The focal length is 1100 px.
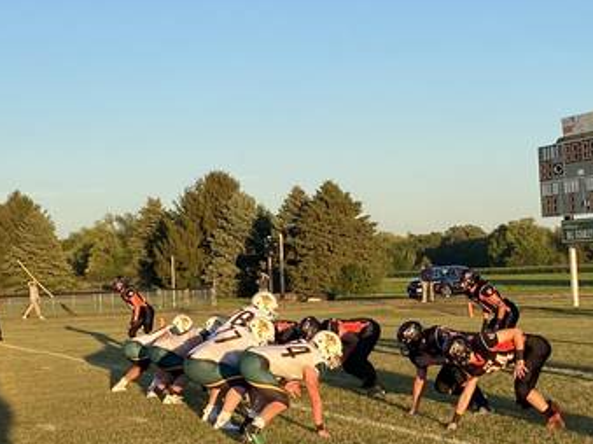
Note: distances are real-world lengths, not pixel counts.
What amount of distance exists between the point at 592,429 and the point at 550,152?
2341cm

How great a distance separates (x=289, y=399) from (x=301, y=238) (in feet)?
203

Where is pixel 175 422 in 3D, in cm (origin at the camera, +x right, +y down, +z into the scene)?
(-133, 225, 1283)

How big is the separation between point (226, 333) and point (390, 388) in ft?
12.9

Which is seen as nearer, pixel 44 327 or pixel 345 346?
pixel 345 346

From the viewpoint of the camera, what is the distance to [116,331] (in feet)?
108

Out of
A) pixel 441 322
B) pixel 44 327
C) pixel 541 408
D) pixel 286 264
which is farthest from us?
pixel 286 264

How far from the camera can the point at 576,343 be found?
20.4m

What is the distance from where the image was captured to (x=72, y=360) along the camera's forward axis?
22.5m

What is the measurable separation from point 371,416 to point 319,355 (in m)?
1.80

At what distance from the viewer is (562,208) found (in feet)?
107

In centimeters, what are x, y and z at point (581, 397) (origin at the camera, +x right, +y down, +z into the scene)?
(339, 210, 1294)

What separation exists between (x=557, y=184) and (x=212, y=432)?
903 inches

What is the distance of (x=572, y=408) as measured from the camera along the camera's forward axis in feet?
39.8

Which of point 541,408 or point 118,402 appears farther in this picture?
point 118,402

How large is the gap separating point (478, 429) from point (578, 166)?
72.9ft

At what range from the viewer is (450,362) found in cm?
1166

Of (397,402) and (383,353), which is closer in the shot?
(397,402)

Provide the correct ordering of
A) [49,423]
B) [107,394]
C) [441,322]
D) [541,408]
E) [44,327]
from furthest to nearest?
1. [44,327]
2. [441,322]
3. [107,394]
4. [49,423]
5. [541,408]

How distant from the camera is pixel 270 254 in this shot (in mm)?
77259

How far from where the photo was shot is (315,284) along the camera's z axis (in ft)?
233

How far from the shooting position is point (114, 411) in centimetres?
1402

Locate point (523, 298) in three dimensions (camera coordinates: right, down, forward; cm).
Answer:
(956, 323, 4584)
